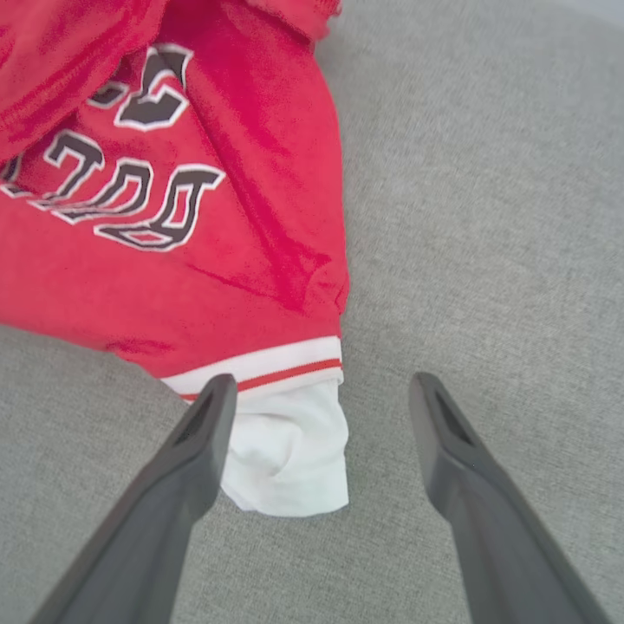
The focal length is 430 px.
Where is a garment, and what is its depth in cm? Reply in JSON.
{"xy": [141, 241], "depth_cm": 20.3}
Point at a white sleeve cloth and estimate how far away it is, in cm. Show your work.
Pixel: (283, 479)
Edge pixels: (284, 392), (284, 516)
Size in the image = 516 - 392 = 124 px
Physical size ≈ 5.1 cm
Depth = focal length × physical size / size in the image = 430 × 5.1 / 124 = 17.7 cm
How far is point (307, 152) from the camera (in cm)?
21.3
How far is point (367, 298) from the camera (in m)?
0.215
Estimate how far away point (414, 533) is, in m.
0.196
